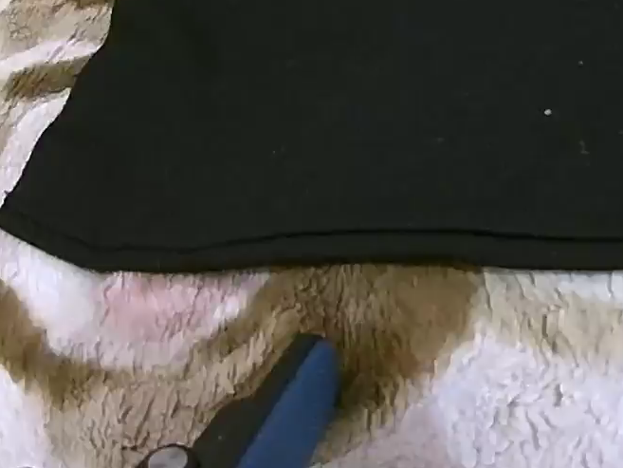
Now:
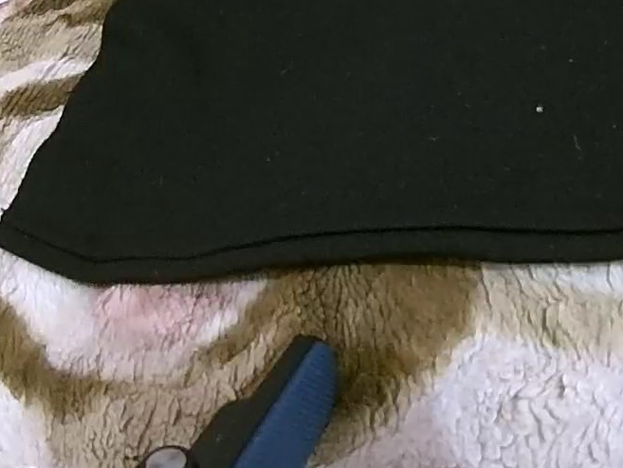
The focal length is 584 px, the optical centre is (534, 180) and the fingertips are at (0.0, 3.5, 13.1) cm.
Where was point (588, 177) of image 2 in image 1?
[592, 183]
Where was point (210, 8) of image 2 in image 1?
out of view
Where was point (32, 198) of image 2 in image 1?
[36, 183]
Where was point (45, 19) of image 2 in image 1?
[54, 0]
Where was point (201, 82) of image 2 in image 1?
[214, 69]
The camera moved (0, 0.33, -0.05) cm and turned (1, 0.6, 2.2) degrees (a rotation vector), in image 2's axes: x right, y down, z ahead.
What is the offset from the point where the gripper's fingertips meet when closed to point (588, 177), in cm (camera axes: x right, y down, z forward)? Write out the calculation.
In image 1: (592, 183)
Lens distortion: small
Corrected for the turn = (592, 183) rotated by (-1, -0.6, -2.2) degrees = (586, 191)
Disparity in y = 191 − 177 = 14 px
Pixels from centre = 191 − 180 = 11 px
Depth = (focal length × move down − pixels from centre × move ahead) / disparity = (584 × 0.33 − 11 × (-0.05)) / 14 = (192.72 − (-0.55)) / 14 = 193.27 / 14 = 13.8 cm
Right of the camera = (x − centre x) × depth / focal length = (588 − 534) × 13.8 / 584 = 1.3 cm
Down from the camera = (y − centre y) × depth / focal length = (177 − 180) × 13.8 / 584 = -0.1 cm
From the fingertips = (right, down, depth) − fingertips = (1.3, -0.1, 13.8) − (0.0, 3.5, 13.1) = (1.3, -3.6, 0.7) cm
Would the fingertips close on that exact spot? no
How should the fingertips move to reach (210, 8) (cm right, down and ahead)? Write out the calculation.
In image 1: out of view, so can't triangulate
Depth by eye ≈ 21.0 cm
Right of the camera ≈ -13.6 cm
Down from the camera ≈ -7.2 cm
From the fingertips = (right, down, depth) − fingertips = (-13.6, -7.2, 21.0) − (0.0, 3.5, 13.1) = (-13.6, -10.7, 7.9) cm
Would the fingertips close on that exact spot? no
